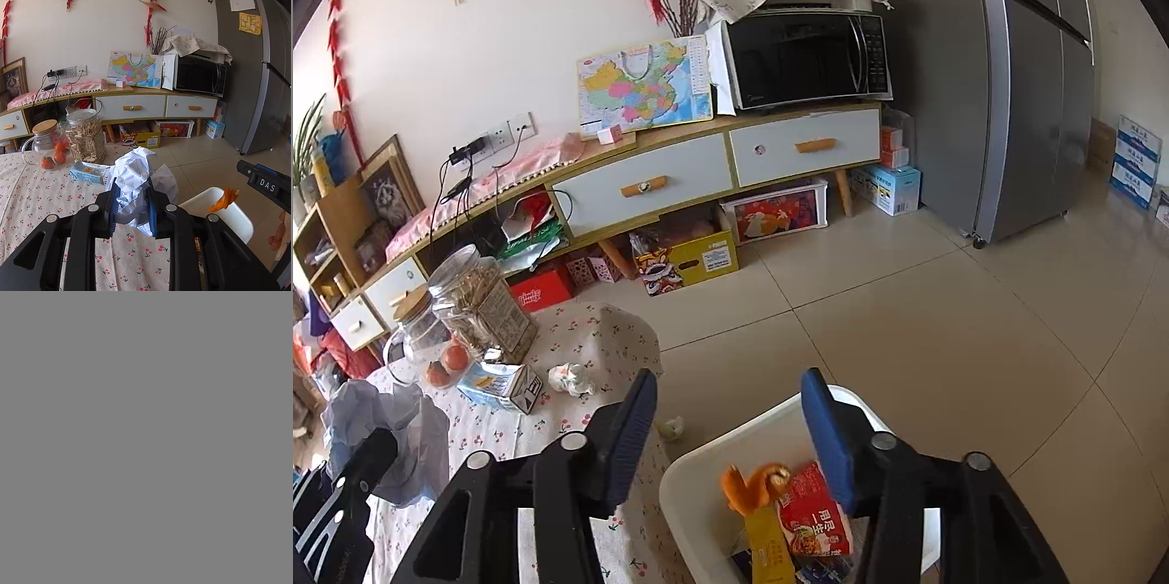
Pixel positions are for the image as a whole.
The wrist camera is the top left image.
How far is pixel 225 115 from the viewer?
45.40 inches

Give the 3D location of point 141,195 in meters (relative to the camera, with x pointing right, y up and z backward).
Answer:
(-0.002, -0.035, -0.093)

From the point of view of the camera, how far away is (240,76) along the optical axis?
85.2 centimetres

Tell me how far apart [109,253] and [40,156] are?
0.325 meters

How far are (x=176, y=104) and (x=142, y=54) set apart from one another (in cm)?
48.2

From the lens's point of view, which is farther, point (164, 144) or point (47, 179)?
point (164, 144)

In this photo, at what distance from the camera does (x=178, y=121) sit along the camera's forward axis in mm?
1100

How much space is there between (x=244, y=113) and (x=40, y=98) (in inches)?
62.07

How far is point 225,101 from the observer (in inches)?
43.71

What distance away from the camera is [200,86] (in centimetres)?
88.9

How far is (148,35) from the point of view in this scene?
2.713 ft

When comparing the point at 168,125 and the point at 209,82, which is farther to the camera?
the point at 168,125

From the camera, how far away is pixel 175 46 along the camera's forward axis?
676 millimetres

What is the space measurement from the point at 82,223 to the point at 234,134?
1341 mm

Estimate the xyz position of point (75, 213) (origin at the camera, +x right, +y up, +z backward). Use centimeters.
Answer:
(-15.2, -15.1, -24.9)

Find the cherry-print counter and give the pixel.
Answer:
[12,197]

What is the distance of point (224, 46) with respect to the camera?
0.901 m

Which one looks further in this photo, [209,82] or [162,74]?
[162,74]
